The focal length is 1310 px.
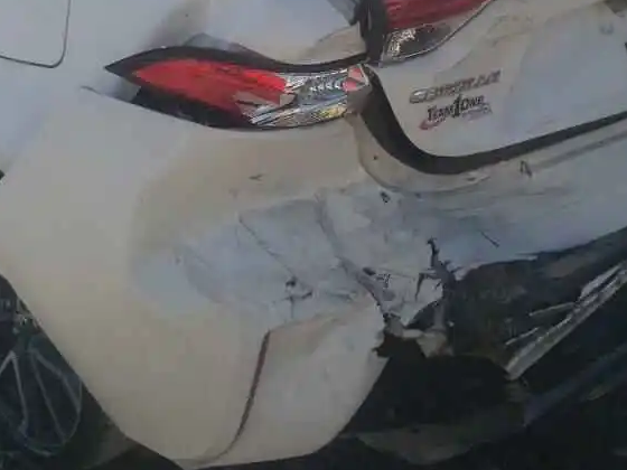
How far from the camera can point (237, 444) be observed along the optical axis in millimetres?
2327

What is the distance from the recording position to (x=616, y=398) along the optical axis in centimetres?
317

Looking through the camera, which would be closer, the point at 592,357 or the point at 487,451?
the point at 592,357

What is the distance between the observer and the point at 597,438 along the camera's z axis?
9.94 ft

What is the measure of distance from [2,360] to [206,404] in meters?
0.92

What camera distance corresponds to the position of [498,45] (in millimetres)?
2356

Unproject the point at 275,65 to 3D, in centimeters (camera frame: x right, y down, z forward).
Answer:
(-6, -29, 220)

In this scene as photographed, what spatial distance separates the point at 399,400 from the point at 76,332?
608mm

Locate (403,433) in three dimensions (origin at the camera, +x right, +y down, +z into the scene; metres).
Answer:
(0.16, 0.36, 2.44)

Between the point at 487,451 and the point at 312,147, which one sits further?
the point at 487,451

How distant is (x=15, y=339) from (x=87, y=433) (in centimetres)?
32

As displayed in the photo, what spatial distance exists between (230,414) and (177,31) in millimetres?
674

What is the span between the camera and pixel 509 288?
7.46 feet

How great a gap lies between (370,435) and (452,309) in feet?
1.09

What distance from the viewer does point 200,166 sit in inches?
87.2

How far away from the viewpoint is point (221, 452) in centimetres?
235

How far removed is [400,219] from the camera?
7.58 ft

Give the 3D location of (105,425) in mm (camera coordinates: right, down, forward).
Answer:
(-441, 404, 2781)

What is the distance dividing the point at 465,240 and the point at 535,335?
0.20 meters

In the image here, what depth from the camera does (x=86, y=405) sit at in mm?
2767

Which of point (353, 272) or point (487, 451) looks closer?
point (353, 272)
